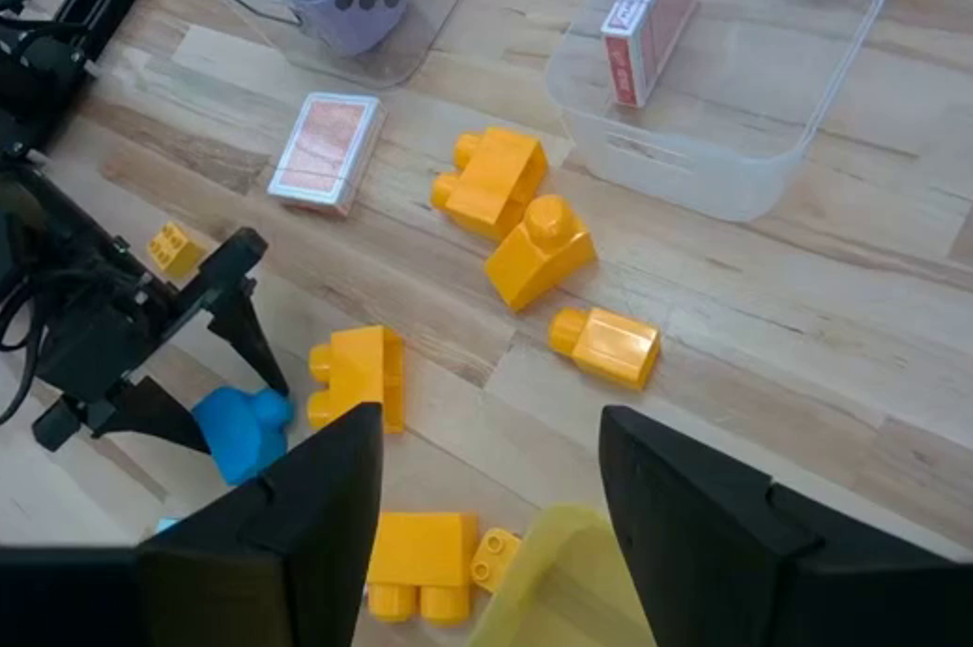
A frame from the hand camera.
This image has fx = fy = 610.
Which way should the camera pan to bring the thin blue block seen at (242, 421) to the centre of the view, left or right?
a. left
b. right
a.
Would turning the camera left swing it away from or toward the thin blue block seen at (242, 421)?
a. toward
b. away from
a.
